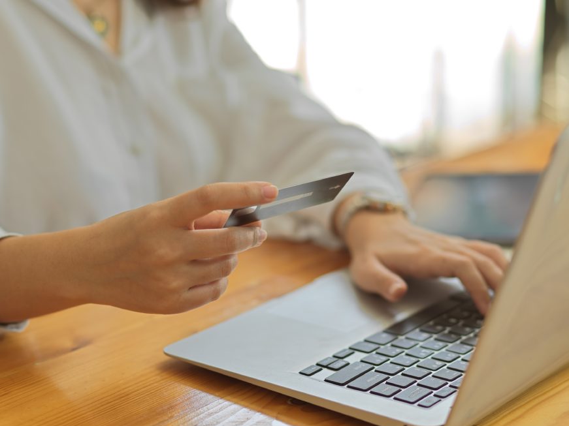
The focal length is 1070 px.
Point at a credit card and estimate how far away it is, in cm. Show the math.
Location: (291, 201)
Edge pixels: (223, 224), (352, 174)
Size in pixels = √((352 - 223)² + (224 - 174)²) = 138 px
Physical size ≈ 9.0 cm
Depth = focal length · physical size / size in pixels = 1070 · 9.0 / 138 = 69.8 cm
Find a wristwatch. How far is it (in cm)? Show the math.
Location: (365, 205)
Edge pixels: (336, 216), (402, 205)
Size in pixels = √((402 - 336)² + (216 - 205)²) = 67 px
Physical size ≈ 6.6 cm
Depth = focal length · physical size / size in pixels = 1070 · 6.6 / 67 = 105.4 cm
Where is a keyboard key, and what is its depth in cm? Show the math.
Location: (422, 317)
Edge pixels: (388, 333), (456, 301)
Size in pixels = √((456 - 388)² + (333 - 301)²) = 75 px
Physical size ≈ 5.8 cm
Depth = focal length · physical size / size in pixels = 1070 · 5.8 / 75 = 82.7 cm
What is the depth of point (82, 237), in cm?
72.7
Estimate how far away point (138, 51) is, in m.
1.26
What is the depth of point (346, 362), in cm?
71.8
